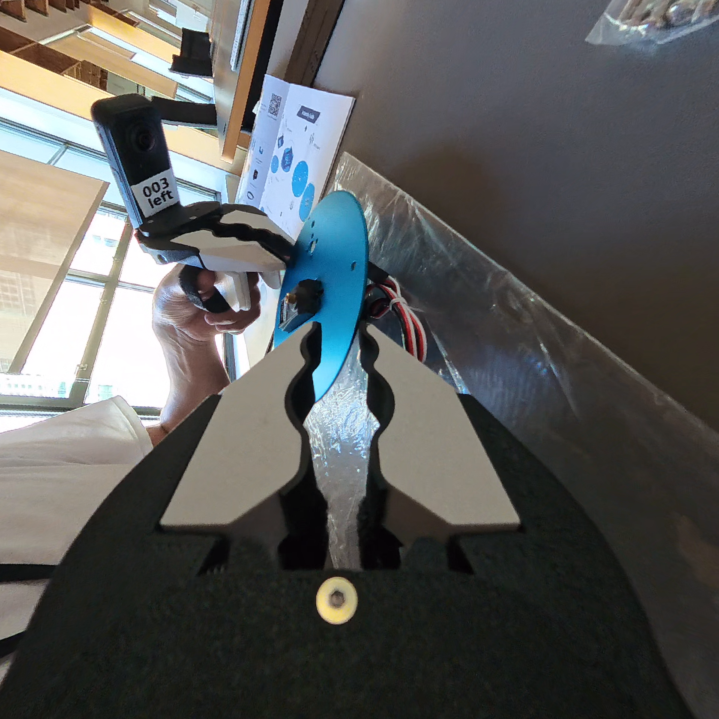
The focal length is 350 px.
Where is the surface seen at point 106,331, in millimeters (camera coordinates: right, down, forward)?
(-1722, -189, 2245)

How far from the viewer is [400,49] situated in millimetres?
208

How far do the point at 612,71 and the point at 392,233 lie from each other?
0.103m

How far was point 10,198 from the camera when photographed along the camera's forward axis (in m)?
2.360

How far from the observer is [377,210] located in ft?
0.672

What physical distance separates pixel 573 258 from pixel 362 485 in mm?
139

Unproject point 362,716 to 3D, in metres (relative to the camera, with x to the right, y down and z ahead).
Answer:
(0.000, 0.041, 0.039)

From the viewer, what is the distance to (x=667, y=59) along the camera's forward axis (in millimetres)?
93

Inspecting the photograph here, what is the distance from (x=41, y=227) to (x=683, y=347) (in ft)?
10.952

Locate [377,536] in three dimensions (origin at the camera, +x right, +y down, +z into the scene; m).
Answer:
(0.008, 0.086, 0.166)

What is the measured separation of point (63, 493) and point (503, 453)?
1.415 ft

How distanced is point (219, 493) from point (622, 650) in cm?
6.8

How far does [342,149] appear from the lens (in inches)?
10.45

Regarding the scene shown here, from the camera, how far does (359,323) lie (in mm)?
148

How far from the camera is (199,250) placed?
236 mm

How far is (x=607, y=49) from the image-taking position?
0.107 m

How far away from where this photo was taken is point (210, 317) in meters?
0.317

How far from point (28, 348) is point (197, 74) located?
193.7 cm
